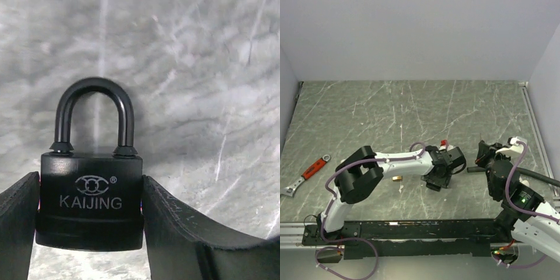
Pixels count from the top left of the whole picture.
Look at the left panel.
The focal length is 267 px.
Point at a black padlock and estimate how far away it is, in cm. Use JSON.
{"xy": [91, 196], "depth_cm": 13.3}
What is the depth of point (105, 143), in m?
0.161
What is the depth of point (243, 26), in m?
0.130
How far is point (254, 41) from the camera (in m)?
0.133
